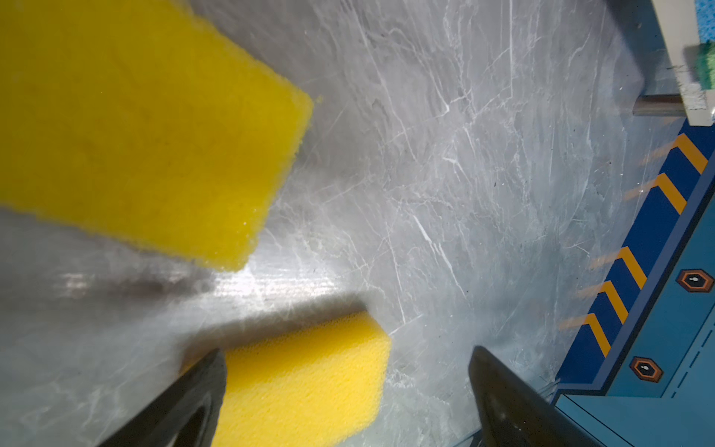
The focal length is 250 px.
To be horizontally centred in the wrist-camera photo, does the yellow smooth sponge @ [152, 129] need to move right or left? Right.
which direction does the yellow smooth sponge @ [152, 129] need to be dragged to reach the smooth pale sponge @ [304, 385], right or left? Right.
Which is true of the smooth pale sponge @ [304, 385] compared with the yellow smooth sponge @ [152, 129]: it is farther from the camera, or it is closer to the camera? Farther.
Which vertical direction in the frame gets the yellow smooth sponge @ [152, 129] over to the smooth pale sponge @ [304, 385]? Down.
